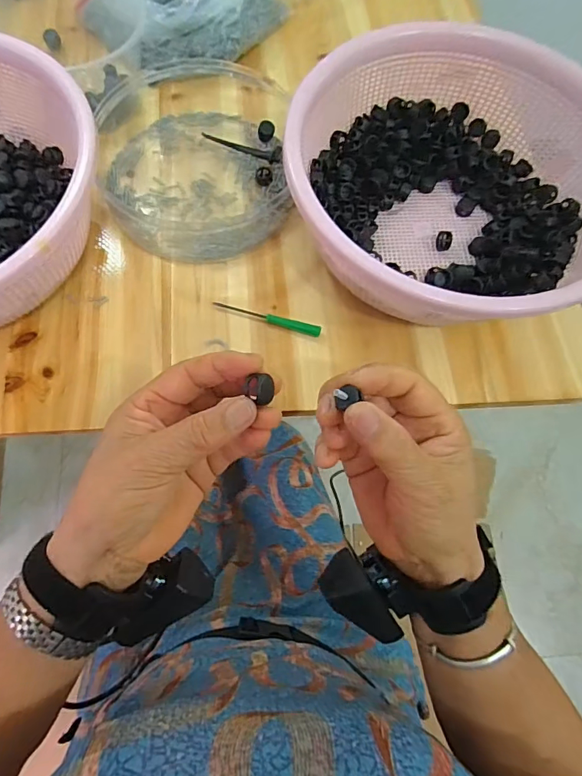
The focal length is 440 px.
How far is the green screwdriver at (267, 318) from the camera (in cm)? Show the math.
Edge pixels: (213, 305), (321, 333)
True size across the line of sight: about 10.0 cm
Size in the image = sqrt((321 - 213)^2 + (333 - 305)^2) = 112 px
Depth = focal length * true size / size in the image = 440 * 10.0 / 112 = 39.3 cm
